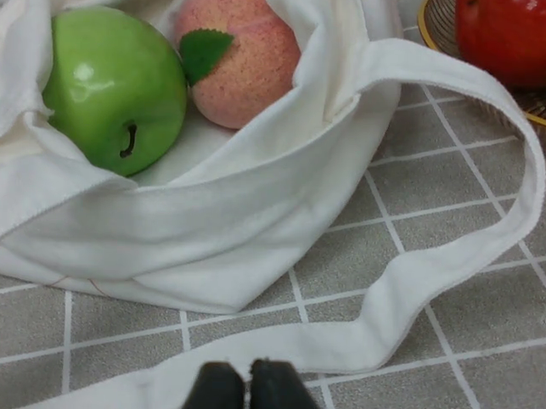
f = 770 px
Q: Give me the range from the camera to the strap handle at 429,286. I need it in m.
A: Approximately 0.283 m.
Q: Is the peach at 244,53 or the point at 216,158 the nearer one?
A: The point at 216,158 sits closer.
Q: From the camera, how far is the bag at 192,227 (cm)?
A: I'd estimate 29.5 cm.
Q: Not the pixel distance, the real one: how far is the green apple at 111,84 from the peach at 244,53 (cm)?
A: About 6.4 cm, straight-line.
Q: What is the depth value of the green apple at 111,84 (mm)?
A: Looks like 331 mm.
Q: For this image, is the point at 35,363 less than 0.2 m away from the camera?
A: no
